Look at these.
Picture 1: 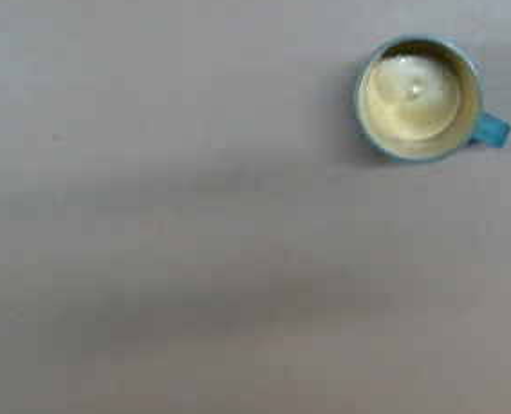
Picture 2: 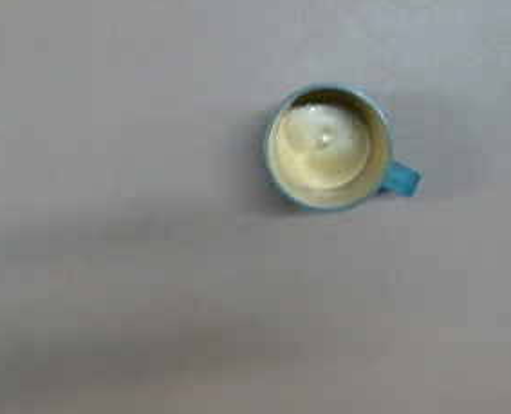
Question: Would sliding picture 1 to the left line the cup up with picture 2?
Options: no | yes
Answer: yes

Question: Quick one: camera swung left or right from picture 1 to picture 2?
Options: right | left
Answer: right

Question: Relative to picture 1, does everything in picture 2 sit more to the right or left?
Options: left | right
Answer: left

